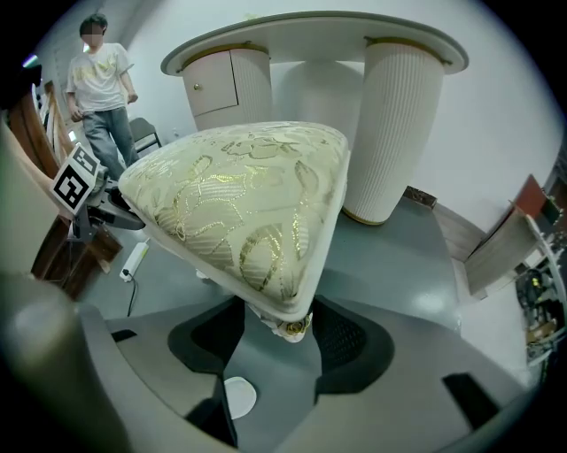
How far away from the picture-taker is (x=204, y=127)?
1.389ft

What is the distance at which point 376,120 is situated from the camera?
1.009 feet

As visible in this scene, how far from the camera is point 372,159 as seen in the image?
1.305 ft

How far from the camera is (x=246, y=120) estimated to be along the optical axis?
1.444 feet

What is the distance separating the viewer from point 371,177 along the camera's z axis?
0.439 meters

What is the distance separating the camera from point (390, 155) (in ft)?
1.126
